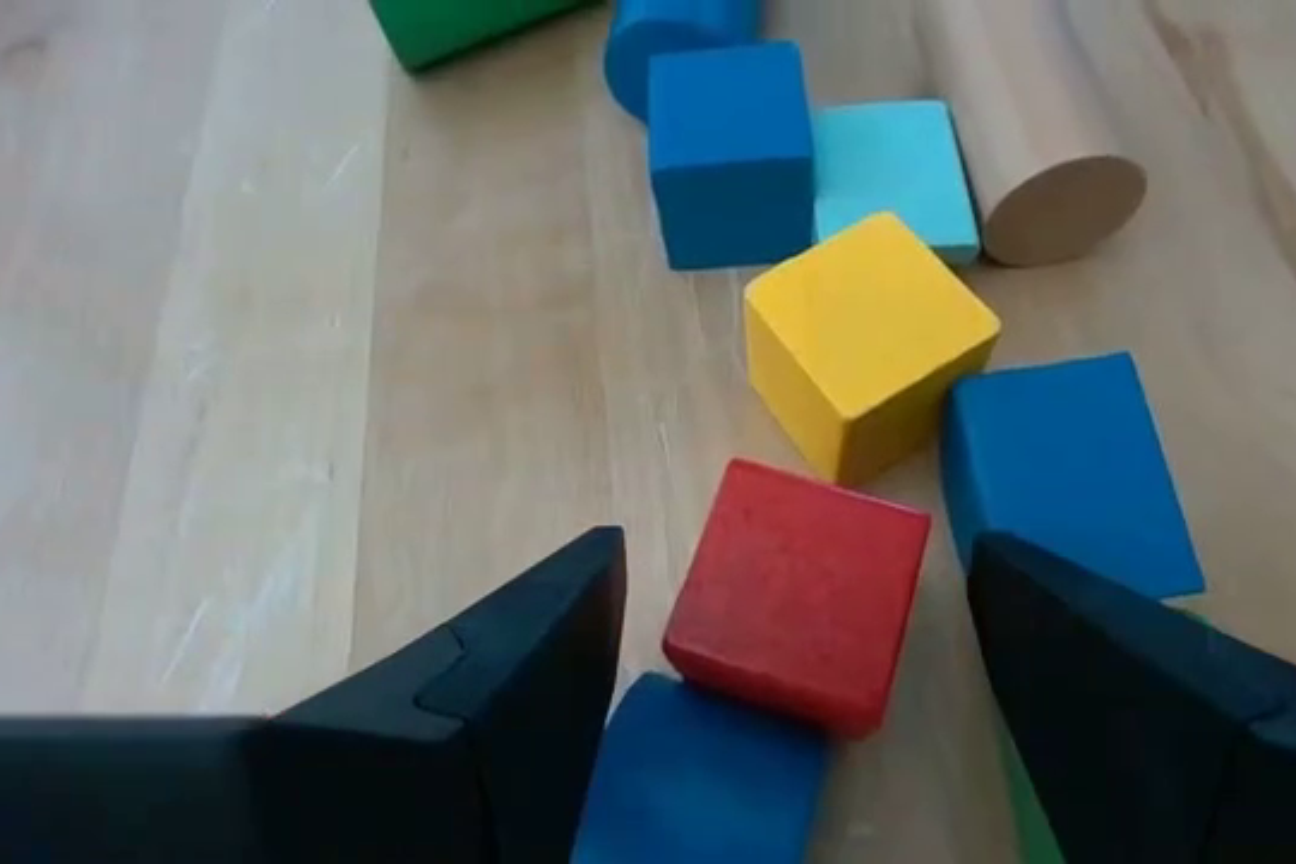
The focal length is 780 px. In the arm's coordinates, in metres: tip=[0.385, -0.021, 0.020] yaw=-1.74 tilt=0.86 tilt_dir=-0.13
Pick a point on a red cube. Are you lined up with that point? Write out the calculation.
Red cube: at (793, 589)
Going straight down, the gripper lands at: (800, 575)
Error right in the image ≈ -0.001 m
Error up in the image ≈ -0.004 m
Image right, in the arm's axes = (cos(yaw), sin(yaw)) = (cos(-1.74), sin(-1.74)) = (-0.168, -0.986)
Image up, in the arm's axes = (-sin(yaw), cos(yaw)) = (0.986, -0.168)
Move = error right × image right + error up × image up = -0.001 × (-0.168, -0.986) + (-0.004) × (0.986, -0.168) = (-0.004, 0.002) m
New position = tip + move = (0.385, -0.021) + (-0.004, 0.002) = (0.381, -0.019) m
Distance to move = √((-0.004)² + 0.002²) = 0.004 m
Lined up (within 0.02 m)? 0.004 < 0.02, so yes
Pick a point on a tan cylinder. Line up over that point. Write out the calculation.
Tan cylinder: at (1038, 145)
Going straight down, the gripper lands at: (800, 575)
Error right in the image ≈ 0.046 m
Error up in the image ≈ 0.076 m
Image right, in the arm's axes = (cos(yaw), sin(yaw)) = (cos(-1.74), sin(-1.74)) = (-0.168, -0.986)
Image up, in the arm's axes = (-sin(yaw), cos(yaw)) = (0.986, -0.168)
Move = error right × image right + error up × image up = 0.046 × (-0.168, -0.986) + 0.076 × (0.986, -0.168) = (0.067, -0.058) m
New position = tip + move = (0.385, -0.021) + (0.067, -0.058) = (0.452, -0.079) m
Distance to move = √(0.067² + (-0.058)²) = 0.089 m
Already lined up (within 0.02 m)? 0.089 ≥ 0.02, so no
